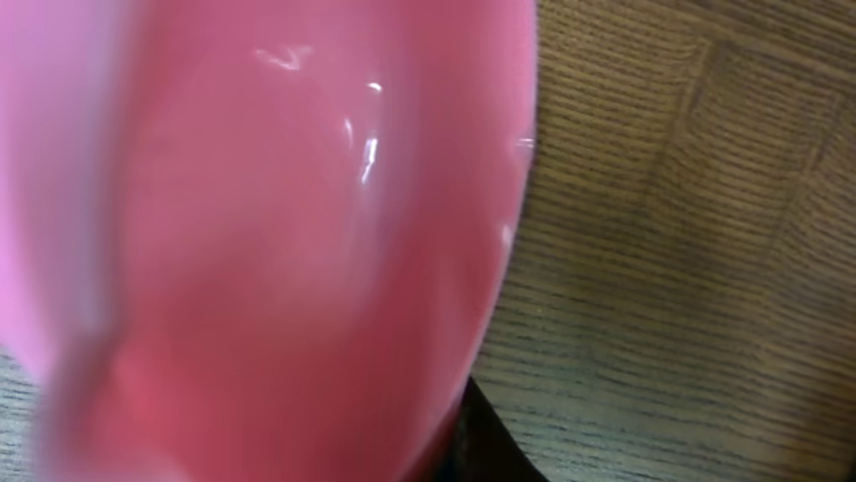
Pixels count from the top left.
Question: How far is the pink scoop at (265, 149) from the tool's pointing line, up or down, in the wrist camera image? (in cm) Round it.
Answer: 5 up

Question: I need to center on the pink scoop at (265, 149). Shift left or right?
Answer: left

